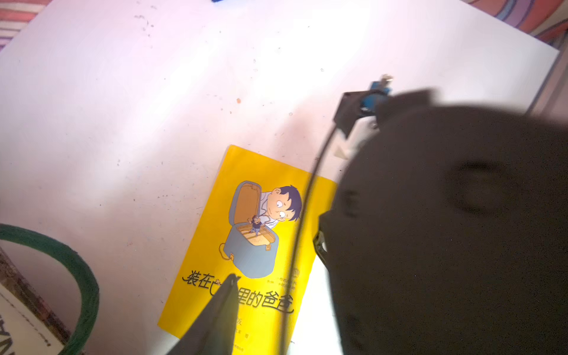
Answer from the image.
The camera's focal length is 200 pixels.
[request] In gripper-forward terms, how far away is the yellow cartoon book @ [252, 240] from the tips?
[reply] 12 centimeters
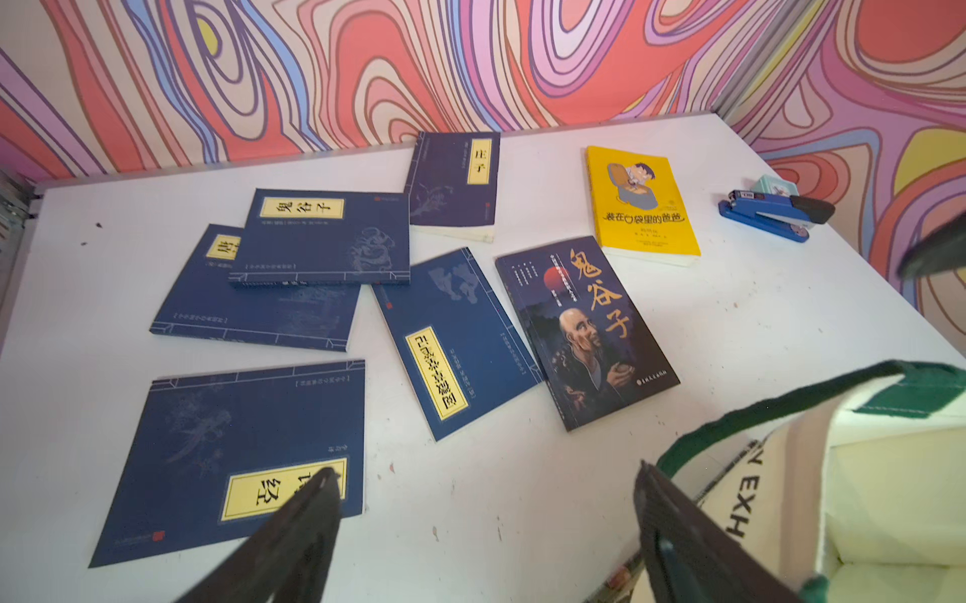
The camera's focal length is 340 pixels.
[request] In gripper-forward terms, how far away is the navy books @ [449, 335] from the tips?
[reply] 26 centimeters
